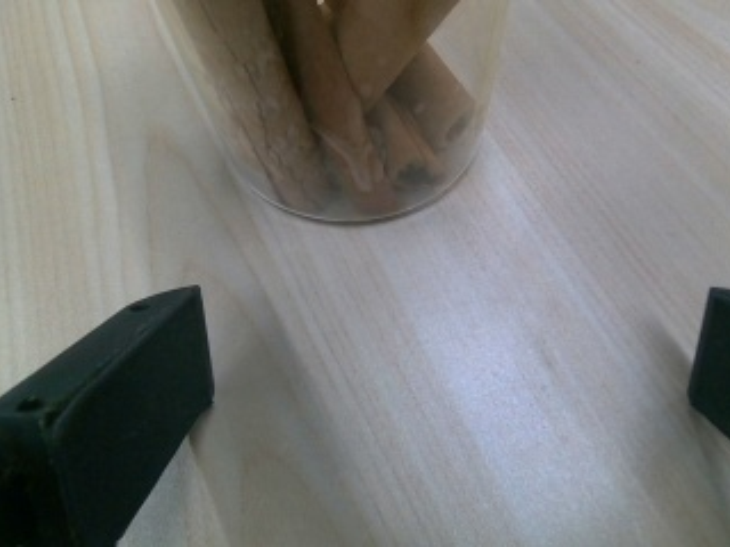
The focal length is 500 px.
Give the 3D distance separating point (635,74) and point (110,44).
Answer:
roughly 14.9 centimeters
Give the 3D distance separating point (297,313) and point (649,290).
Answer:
roughly 7.5 centimeters
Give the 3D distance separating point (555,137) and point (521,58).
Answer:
roughly 3.0 centimeters
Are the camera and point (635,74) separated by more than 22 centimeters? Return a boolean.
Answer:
false
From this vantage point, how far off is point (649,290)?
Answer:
Roughly 10.1 centimeters from the viewpoint.
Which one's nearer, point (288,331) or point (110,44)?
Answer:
Point (288,331) is closest.
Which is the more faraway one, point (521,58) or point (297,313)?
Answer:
Point (521,58) sits farther back.
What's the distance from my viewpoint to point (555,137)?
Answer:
12.2 centimeters, roughly.
